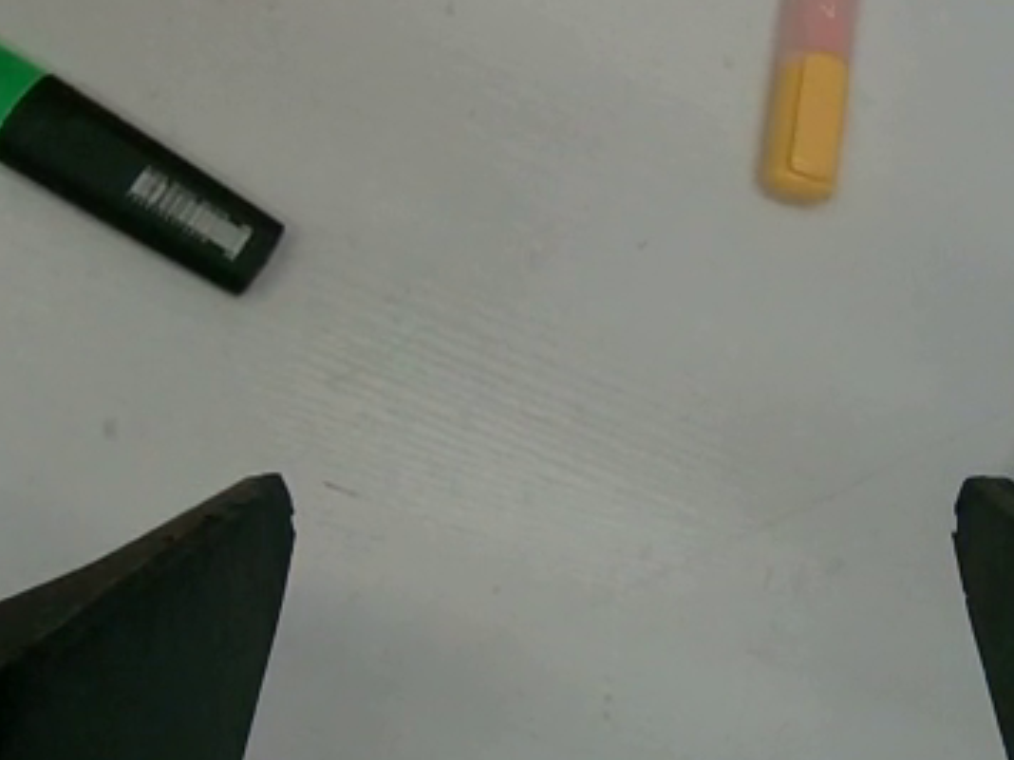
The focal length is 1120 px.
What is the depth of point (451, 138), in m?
0.333
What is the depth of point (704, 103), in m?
0.356
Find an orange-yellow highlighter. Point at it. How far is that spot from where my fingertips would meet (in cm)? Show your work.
Where the fingertips would meet: at (620, 508), depth ≈ 14.9 cm
Orange-yellow highlighter: at (807, 118), depth ≈ 35.0 cm
Ahead = object depth − fingertip depth = 35.0 − 14.9 = 20.1 cm
Right of the fingertips ≈ 5.6 cm
Down from the fingertips ≈ -9.0 cm
Straight-line distance = √(ahead² + right² + down²) = √(20.1² + 5.6² + (-9.0)²) = 22.7 cm
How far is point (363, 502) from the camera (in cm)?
30.9
